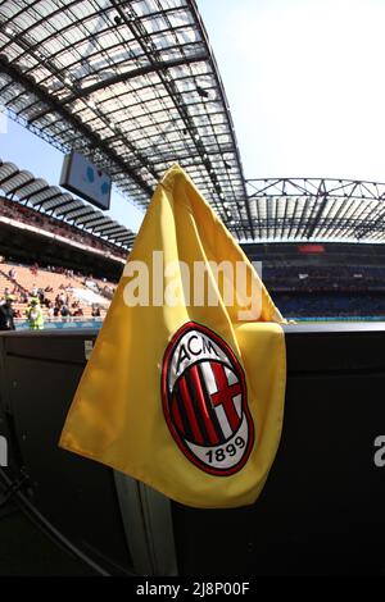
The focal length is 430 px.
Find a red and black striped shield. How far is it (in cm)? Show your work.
Location: (207, 400)
Edges: (188, 323), (225, 474)
Apparent span = sqrt((225 - 188)^2 + (474 - 323)^2) = 155 px
Actual span ≈ 19.2 cm
Distance = focal length * actual span / apparent span = 430 * 19.2 / 155 = 53.3 cm
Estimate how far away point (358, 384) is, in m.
0.559
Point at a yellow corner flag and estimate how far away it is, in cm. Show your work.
Location: (185, 363)
Edges: (182, 170), (185, 504)
Apparent span = sqrt((185 - 182)^2 + (504 - 170)^2) = 334 px
Actual span ≈ 41.8 cm
Distance = focal length * actual span / apparent span = 430 * 41.8 / 334 = 53.8 cm
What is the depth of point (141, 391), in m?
0.522
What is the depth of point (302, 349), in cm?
54.9
